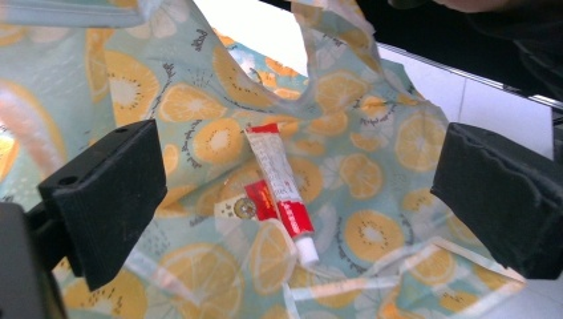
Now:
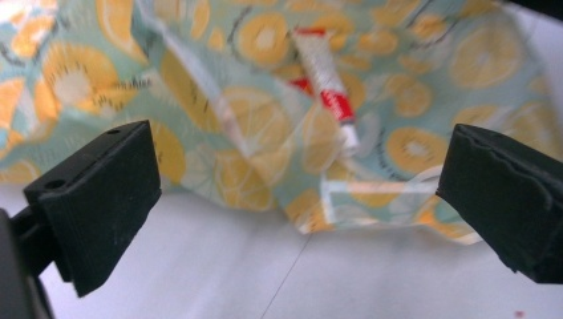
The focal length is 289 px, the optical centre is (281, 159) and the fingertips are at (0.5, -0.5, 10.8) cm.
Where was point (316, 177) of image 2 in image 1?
[277, 292]
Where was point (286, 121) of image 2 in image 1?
[231, 261]
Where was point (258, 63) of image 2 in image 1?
[214, 163]
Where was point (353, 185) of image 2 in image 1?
[317, 289]
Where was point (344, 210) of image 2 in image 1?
[310, 317]
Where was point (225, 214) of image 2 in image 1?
out of view
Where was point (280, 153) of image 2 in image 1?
[231, 291]
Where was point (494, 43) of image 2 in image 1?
[427, 130]
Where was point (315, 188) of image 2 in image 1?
[278, 303]
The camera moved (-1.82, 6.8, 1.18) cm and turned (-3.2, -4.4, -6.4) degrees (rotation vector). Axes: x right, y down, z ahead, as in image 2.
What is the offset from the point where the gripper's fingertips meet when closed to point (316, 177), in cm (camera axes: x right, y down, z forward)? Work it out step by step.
Match in image 1: (277, 292)
Lens distortion: small
Without the rotation = (277, 292) rotated by (3.2, 4.4, 6.4) degrees = (285, 273)
Shift in y = 273 - 177 = 96 px
Pixels from centre = 273 - 159 = 114 px
Depth = (focal length * move down - pixels from centre * move ahead) / shift = (289 * 6.8 - 114 * 1.18) / 96 = (1965.2 - 134.52) / 96 = 1830.68 / 96 = 19.1 cm
Right of the camera = (x - centre x) * depth / focal length = (316 - 281) * 19.1 / 289 = 2.3 cm
Down from the camera = (y - centre y) * depth / focal length = (177 - 159) * 19.1 / 289 = 1.2 cm
From the fingertips = (right, down, depth) - fingertips = (2.3, 1.2, 19.1) - (0.5, -0.5, 10.8) = (1.8, 1.7, 8.3) cm
Would closing now pinch that exact spot? no
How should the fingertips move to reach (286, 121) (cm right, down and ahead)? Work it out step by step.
Match in image 1: (231, 261)
Lens distortion: small
Without the rotation = (231, 261) rotated by (3.2, 4.4, 6.4) degrees = (244, 237)
Shift in y = 237 - 121 = 116 px
Pixels from centre = 237 - 159 = 78 px
Depth = (focal length * move down - pixels from centre * move ahead) / shift = (289 * 6.8 - 78 * 1.18) / 116 = (1965.2 - 92.04) / 116 = 1873.16 / 116 = 16.1 cm
Right of the camera = (x - centre x) * depth / focal length = (286 - 281) * 16.1 / 289 = 0.3 cm
Down from the camera = (y - centre y) * depth / focal length = (121 - 159) * 16.1 / 289 = -2.1 cm
From the fingertips = (right, down, depth) - fingertips = (0.3, -2.1, 16.1) - (0.5, -0.5, 10.8) = (-0.2, -1.6, 5.3) cm
Would closing now pinch that exact spot? no
